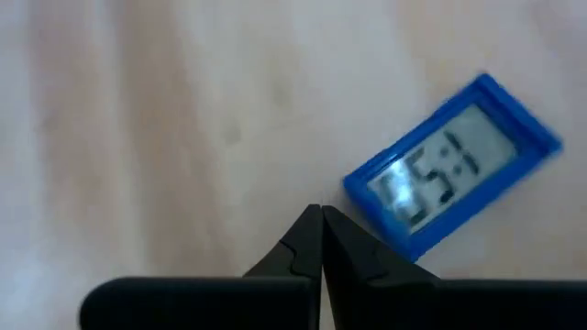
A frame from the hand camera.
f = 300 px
How long is the small blue clock at x=453, y=164 in actual size in centimetres? Tell me briefly. -> Somewhere around 6.6 cm.
Could you estimate how far the small blue clock at x=453, y=164 is from the camera in centimetres? Tell me briefly. -> Looks like 10.4 cm.
Check whether the width of the small blue clock at x=453, y=164 is under 6 cm. -> Yes
